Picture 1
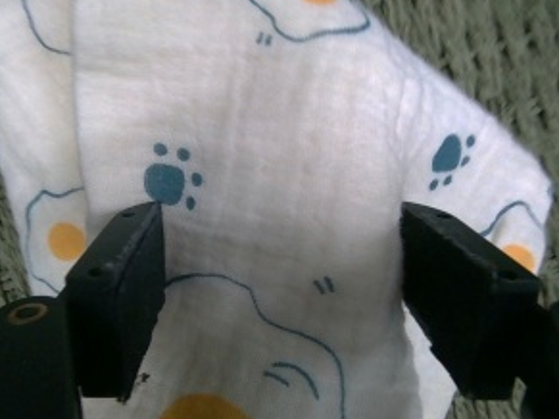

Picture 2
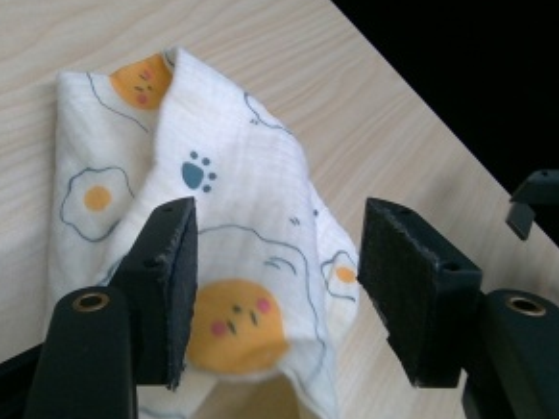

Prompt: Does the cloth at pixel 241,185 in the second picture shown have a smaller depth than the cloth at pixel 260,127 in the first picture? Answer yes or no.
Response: No.

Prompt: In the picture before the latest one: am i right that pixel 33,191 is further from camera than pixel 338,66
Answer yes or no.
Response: Yes.

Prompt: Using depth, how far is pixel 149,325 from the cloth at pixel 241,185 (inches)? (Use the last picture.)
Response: 3.8

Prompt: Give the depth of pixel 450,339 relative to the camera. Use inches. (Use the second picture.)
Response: 3.0

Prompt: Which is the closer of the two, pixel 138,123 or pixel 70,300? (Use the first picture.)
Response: pixel 70,300

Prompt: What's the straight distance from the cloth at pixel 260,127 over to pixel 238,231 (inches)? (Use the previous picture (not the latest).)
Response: 0.8

